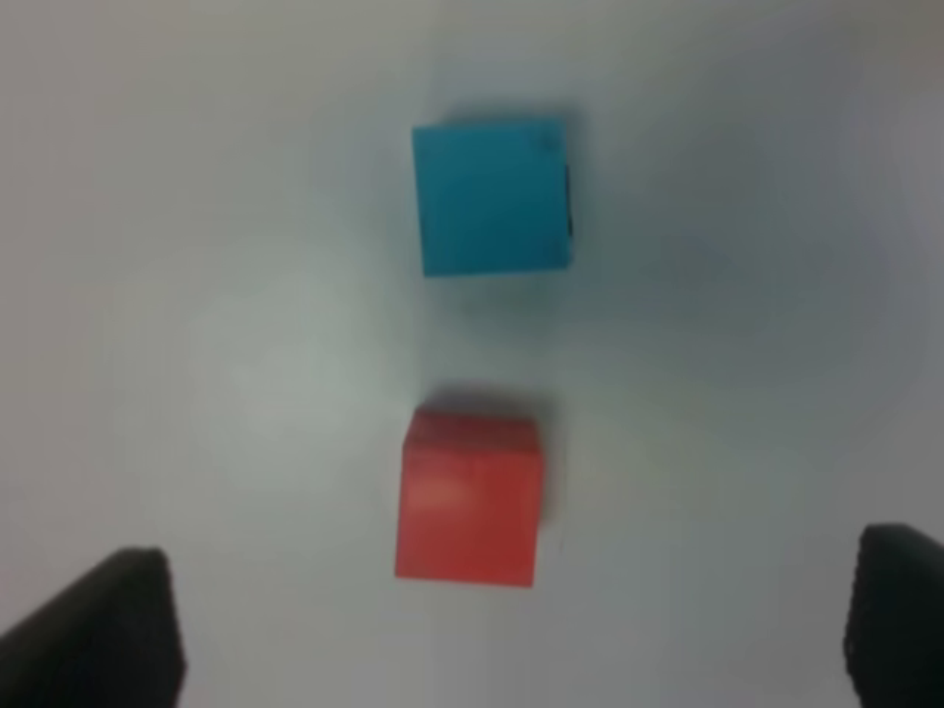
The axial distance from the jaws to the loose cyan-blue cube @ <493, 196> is 13.8 cm.
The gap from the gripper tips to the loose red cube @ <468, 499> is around 13.4 cm.
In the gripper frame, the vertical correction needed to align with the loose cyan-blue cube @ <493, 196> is 2.0 cm up.
